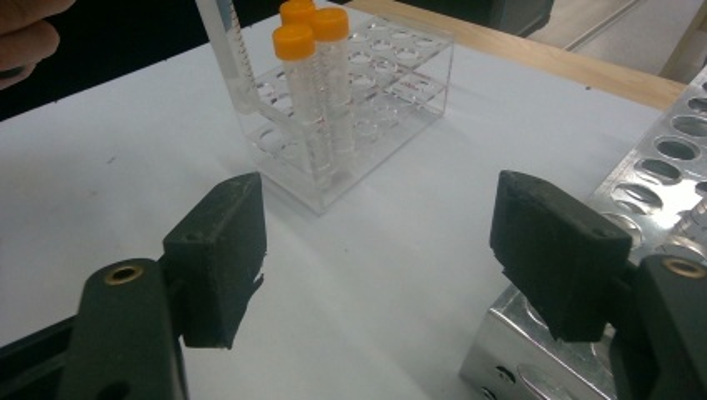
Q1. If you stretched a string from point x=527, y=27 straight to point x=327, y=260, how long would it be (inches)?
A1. Best guess: 74.7 in.

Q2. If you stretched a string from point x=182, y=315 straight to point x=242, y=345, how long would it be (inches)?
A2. Best guess: 5.6 in.

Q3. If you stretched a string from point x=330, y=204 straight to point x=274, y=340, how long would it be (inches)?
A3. Best guess: 4.0 in.

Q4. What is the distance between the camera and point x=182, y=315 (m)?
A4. The depth is 0.072 m.

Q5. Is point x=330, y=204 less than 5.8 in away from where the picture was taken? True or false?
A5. false

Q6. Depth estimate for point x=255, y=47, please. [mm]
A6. 451 mm from the camera.

